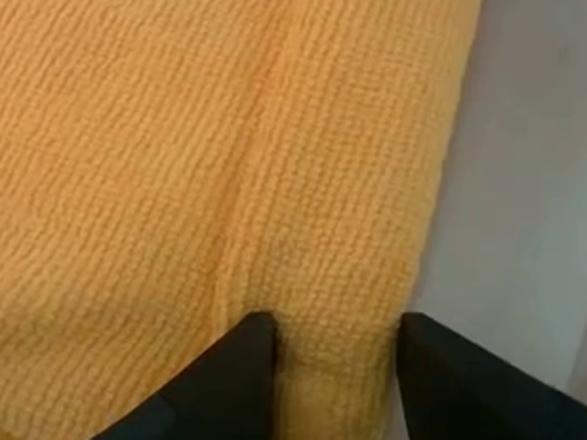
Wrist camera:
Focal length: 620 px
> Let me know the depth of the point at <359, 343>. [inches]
4.1 inches
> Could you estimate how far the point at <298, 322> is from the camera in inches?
4.1 inches
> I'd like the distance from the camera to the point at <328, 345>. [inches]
4.1 inches
